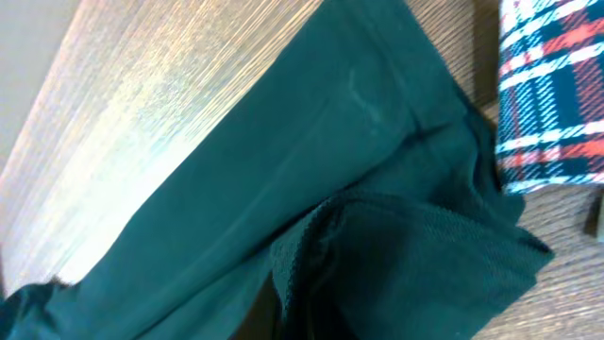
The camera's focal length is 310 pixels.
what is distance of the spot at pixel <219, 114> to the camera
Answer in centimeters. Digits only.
22.0

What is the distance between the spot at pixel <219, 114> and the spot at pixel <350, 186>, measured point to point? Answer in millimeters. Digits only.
117

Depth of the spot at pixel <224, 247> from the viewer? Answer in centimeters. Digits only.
20.0

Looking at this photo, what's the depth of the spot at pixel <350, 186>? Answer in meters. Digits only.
0.153

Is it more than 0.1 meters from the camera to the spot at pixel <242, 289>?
Yep.

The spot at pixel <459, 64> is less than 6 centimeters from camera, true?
Nope.

